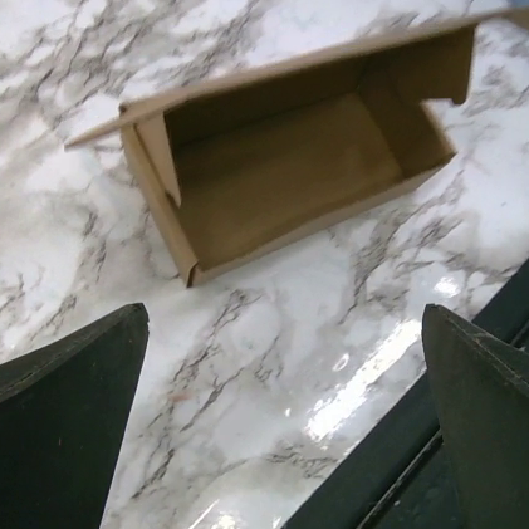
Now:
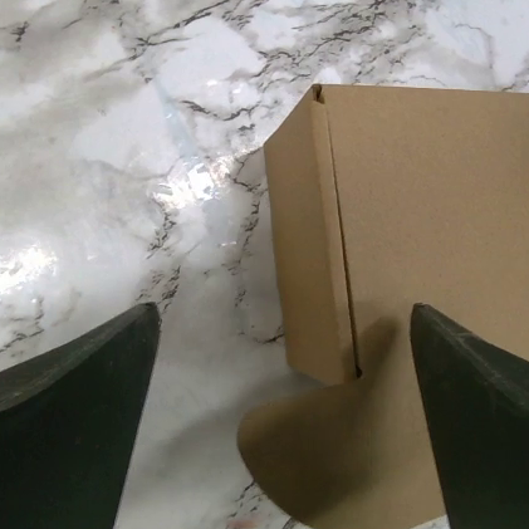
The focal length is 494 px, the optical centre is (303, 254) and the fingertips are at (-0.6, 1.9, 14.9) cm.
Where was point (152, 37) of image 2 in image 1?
[63, 114]
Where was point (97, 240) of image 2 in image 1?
[49, 236]
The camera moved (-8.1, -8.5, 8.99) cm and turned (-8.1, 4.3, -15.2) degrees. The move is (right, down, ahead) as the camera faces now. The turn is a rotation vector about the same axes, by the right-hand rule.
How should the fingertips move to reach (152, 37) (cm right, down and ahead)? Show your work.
In image 1: (63, 114)
Lens distortion: small
Corrected for the turn = (63, 114) rotated by (8.1, -4.3, 15.2) degrees = (59, -43)
Parallax in x = 59 - 152 = -93 px
Pixels from centre = 59 - 303 = -244 px
Depth = (focal length · move right - pixels from centre · move ahead) / parallax = (494 · (-8.1) - (-244) · 8.99) / (-93) = (-4001.4 - (-2193.56)) / (-93) = -1807.84 / (-93) = 19.4 cm
Right of the camera = (x - centre x) · depth / focal length = (152 - 303) · 19.4 / 494 = -5.9 cm
Down from the camera = (y - centre y) · depth / focal length = (37 - 254) · 19.4 / 494 = -8.5 cm
Offset = (right, down, depth) - fingertips = (-5.9, -8.5, 19.4) - (-0.6, 1.9, 14.9) = (-5.3, -10.4, 4.5) cm
Between the fingers? no
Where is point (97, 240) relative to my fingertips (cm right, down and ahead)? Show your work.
In image 1: (49, 236)
Lens distortion: small
Corrected for the turn = (49, 236) rotated by (8.1, -4.3, 15.2) degrees = (18, 87)
Parallax in y = 87 - 240 = -153 px
Pixels from centre = 87 - 254 = -167 px
Depth = (focal length · move down - pixels from centre · move ahead) / parallax = (494 · (-8.5) - (-167) · 8.99) / (-153) = (-4199 - (-1501.33)) / (-153) = -2697.67 / (-153) = 17.6 cm
Right of the camera = (x - centre x) · depth / focal length = (97 - 303) · 17.6 / 494 = -7.3 cm
Down from the camera = (y - centre y) · depth / focal length = (240 - 254) · 17.6 / 494 = -0.5 cm
Offset = (right, down, depth) - fingertips = (-7.3, -0.5, 17.6) - (-0.6, 1.9, 14.9) = (-6.7, -2.4, 2.7) cm
Between the fingers? no
